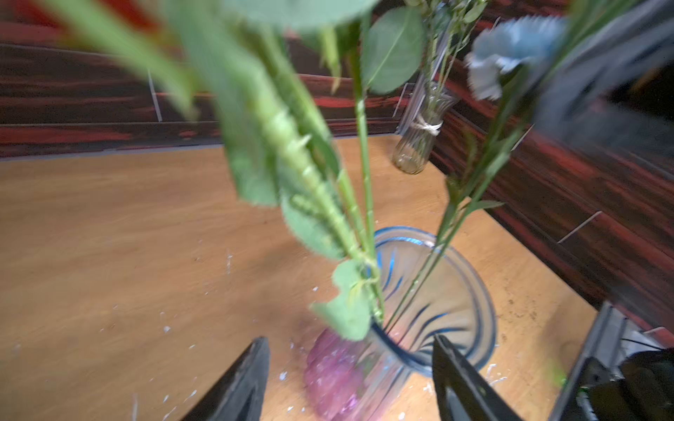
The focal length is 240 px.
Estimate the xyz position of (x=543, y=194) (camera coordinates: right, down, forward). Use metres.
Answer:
(0.504, -0.046, 0.600)

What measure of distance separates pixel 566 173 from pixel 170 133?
0.89 metres

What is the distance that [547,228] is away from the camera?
60.5cm

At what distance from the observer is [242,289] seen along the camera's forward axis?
34.1 cm

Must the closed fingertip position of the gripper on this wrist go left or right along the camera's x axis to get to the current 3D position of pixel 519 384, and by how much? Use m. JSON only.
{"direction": "right", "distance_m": 0.265}

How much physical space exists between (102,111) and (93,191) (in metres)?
0.13

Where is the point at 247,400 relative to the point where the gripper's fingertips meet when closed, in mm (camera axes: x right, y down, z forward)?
(-32, 6, -19)

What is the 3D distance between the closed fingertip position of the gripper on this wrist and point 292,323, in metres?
0.26

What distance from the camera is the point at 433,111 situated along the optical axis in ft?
2.01

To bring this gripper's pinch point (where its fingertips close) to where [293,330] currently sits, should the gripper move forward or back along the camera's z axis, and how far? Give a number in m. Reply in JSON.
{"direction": "forward", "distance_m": 0.228}

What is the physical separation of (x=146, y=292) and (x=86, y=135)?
319mm

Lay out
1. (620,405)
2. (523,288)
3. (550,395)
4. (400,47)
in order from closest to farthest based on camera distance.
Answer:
(400,47) → (620,405) → (550,395) → (523,288)

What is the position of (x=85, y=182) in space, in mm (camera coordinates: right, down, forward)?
(-425, -47, 385)

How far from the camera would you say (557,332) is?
0.45 meters

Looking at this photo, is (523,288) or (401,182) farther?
(401,182)

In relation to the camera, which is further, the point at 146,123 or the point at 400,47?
the point at 146,123

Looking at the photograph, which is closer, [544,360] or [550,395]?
[550,395]

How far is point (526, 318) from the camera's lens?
45.3 cm

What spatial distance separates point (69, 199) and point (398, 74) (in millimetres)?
507

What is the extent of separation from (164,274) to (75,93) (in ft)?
1.03

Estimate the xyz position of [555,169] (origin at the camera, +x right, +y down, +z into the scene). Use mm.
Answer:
(512, -100, 574)

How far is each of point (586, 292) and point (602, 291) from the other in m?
0.03

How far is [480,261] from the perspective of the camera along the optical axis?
0.53m

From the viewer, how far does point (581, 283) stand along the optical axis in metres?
0.57

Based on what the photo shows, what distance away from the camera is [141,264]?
326 mm

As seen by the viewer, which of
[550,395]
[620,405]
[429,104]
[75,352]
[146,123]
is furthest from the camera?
[429,104]

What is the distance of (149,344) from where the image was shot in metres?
0.27
